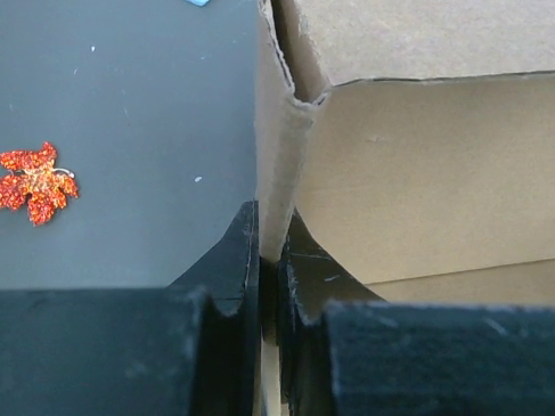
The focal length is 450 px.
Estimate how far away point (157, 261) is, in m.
0.24
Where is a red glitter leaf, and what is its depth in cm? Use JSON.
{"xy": [35, 178], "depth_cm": 23.8}
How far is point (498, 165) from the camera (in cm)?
17.2
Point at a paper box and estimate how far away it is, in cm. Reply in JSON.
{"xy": [440, 117], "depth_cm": 15.3}
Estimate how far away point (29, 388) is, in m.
0.03
